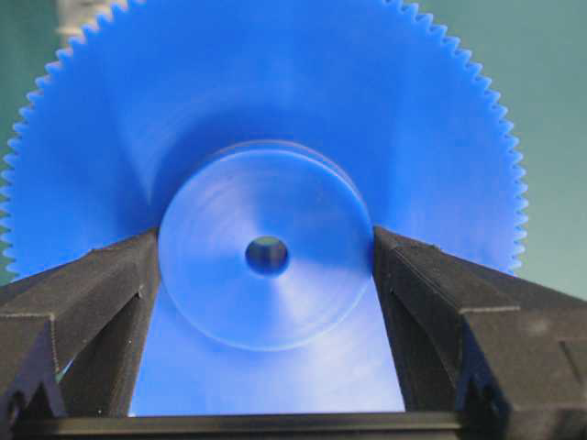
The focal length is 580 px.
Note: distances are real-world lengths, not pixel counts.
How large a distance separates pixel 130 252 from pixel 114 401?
0.113 ft

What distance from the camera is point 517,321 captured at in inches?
3.64

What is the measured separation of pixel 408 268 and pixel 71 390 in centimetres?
7.7

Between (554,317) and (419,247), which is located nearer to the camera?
(554,317)

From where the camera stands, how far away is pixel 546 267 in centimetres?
33.1

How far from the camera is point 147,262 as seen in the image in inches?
5.89

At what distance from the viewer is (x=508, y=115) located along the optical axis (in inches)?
12.09

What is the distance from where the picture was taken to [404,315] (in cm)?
13.8

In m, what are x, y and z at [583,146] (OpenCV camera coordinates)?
(0.162, -0.038, 0.312)

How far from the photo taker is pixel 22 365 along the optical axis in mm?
90

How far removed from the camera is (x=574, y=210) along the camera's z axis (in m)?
0.323

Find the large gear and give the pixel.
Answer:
(276, 110)

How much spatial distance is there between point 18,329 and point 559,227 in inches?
11.96

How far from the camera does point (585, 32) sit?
297mm

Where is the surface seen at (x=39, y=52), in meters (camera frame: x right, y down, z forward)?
(-0.124, -0.084, 0.297)

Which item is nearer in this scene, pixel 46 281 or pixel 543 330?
pixel 543 330

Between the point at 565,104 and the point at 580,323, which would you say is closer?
the point at 580,323

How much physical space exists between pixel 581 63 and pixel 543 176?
0.201ft
